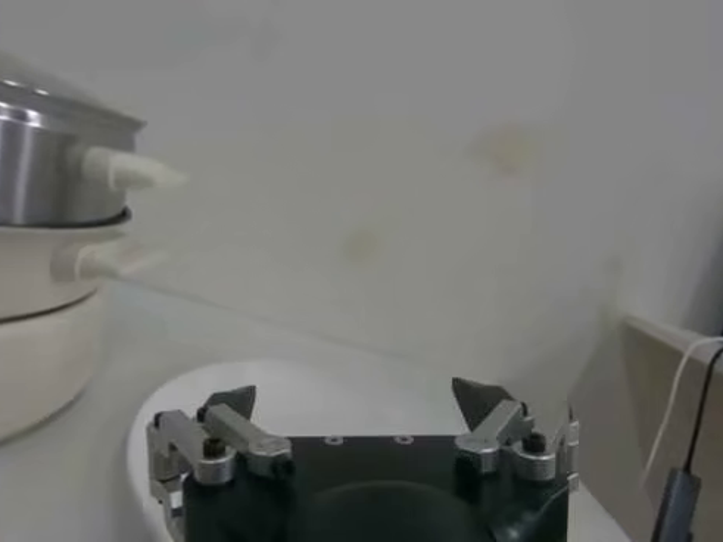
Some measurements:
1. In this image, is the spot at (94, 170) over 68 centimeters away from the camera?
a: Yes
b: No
b
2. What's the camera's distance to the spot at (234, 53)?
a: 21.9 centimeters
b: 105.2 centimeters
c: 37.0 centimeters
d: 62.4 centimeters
d
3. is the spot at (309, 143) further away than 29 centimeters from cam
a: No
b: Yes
b
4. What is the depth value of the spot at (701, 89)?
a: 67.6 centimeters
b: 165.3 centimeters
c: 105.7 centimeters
a
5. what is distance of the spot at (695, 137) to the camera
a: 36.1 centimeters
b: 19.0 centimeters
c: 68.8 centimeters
c
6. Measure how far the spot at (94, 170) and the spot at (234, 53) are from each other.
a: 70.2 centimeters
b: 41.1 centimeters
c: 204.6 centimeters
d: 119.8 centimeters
b
